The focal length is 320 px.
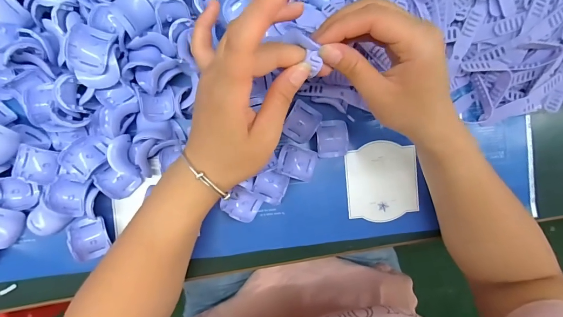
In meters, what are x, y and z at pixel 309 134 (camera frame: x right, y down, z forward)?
(0.028, -0.024, 0.318)

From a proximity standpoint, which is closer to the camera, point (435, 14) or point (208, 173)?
point (208, 173)

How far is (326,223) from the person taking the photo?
0.332m

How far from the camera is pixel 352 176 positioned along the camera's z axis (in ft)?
1.075

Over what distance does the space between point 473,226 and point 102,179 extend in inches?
13.56

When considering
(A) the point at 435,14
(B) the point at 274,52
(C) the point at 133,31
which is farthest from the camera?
(A) the point at 435,14

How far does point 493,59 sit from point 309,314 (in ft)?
1.116

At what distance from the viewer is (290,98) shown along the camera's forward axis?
0.744ft

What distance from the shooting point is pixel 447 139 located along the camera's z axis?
0.244 metres

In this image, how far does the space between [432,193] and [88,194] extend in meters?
0.317

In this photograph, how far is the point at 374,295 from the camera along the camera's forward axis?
0.397 m

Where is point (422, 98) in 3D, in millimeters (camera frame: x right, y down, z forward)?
(101, -43, 222)

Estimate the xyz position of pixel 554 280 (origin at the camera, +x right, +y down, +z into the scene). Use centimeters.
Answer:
(26.3, 11.7, 29.1)

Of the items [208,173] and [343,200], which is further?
[343,200]

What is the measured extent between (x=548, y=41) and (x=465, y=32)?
7.8 cm

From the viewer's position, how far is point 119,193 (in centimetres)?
29.8

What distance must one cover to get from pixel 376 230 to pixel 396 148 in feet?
0.294

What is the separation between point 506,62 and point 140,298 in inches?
15.66

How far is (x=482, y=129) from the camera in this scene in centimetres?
34.9

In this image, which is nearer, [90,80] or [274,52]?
[274,52]

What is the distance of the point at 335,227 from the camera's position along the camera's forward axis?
0.332 m

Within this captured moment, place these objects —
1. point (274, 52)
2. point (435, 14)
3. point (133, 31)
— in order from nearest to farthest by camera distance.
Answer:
1. point (274, 52)
2. point (133, 31)
3. point (435, 14)

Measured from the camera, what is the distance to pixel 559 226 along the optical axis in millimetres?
1353
